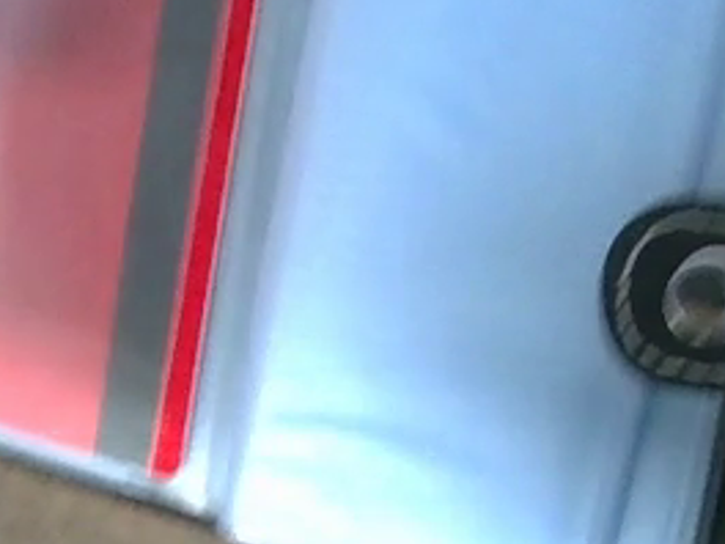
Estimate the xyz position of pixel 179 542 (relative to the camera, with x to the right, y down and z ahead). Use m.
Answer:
(-0.031, 0.045, 0.177)

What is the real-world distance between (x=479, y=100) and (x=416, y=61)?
0.036ft

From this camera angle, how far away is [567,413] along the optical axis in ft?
0.45

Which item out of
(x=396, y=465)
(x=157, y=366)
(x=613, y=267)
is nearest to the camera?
(x=613, y=267)

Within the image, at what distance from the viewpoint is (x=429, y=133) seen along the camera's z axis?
147 millimetres

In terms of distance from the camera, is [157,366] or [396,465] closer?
[396,465]

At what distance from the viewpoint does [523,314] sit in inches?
5.53

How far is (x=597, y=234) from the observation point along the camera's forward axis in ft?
0.45

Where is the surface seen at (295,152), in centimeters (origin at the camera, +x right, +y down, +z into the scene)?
(-1.0, -1.7, 15.6)

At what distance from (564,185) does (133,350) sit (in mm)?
75

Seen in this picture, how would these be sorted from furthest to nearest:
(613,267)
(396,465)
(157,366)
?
(157,366)
(396,465)
(613,267)

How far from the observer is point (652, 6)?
137 millimetres

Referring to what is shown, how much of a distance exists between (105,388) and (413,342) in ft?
0.19

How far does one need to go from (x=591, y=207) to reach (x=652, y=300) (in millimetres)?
19

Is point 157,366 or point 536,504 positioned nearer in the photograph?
point 536,504

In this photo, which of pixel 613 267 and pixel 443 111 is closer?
pixel 613 267

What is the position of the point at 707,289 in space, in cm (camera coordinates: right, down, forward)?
(3.9, 0.2, 12.2)

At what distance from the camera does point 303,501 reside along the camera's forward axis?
152 millimetres

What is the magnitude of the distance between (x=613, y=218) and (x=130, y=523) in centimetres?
9.9

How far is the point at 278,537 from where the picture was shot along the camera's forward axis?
15.3 cm

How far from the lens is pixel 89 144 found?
0.18 m

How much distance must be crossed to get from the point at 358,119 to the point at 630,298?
0.05m

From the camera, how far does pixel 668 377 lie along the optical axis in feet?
0.40
